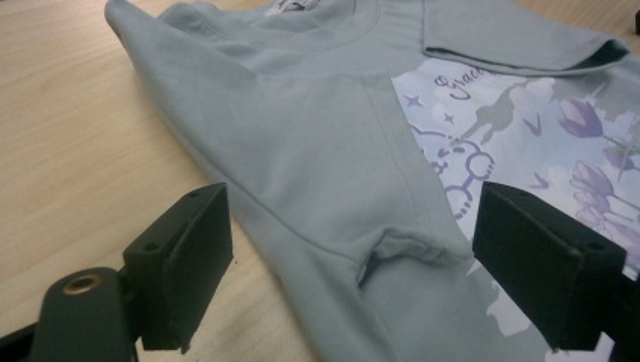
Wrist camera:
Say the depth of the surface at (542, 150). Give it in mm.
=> About 196 mm.
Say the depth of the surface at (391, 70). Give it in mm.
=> About 231 mm.
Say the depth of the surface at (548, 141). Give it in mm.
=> About 201 mm.
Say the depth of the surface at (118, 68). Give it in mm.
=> About 204 mm.
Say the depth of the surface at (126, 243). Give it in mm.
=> About 139 mm.
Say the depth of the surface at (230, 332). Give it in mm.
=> About 123 mm.
